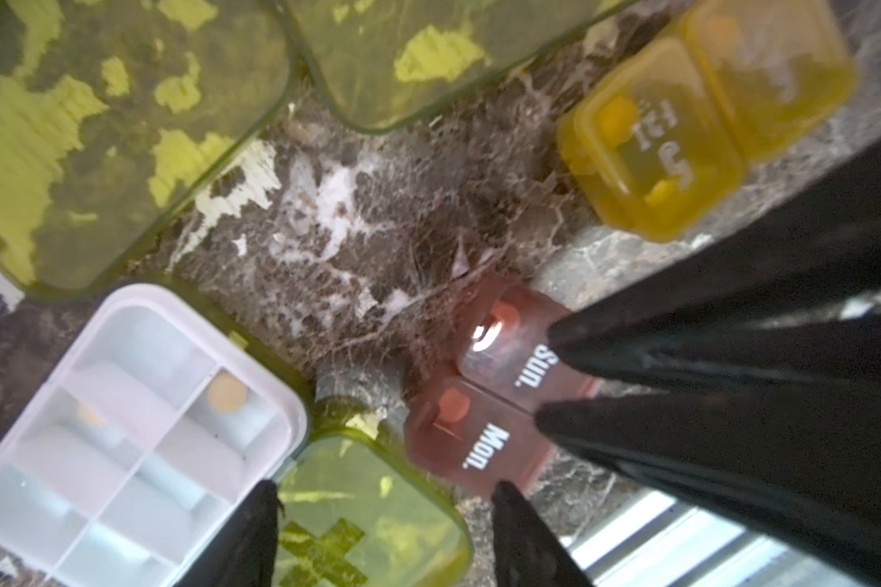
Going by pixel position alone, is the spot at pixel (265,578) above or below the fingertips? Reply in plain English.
In the photo, the spot at pixel (265,578) is below the fingertips.
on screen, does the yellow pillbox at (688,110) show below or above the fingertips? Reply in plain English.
The yellow pillbox at (688,110) appears above the fingertips in the picture.
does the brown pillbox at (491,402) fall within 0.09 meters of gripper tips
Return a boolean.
true
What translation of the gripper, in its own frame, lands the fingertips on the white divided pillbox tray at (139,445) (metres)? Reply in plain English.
Approximately 0.067 meters left, 0.001 meters up and 0.015 meters forward.
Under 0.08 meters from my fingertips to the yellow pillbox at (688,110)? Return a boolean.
false
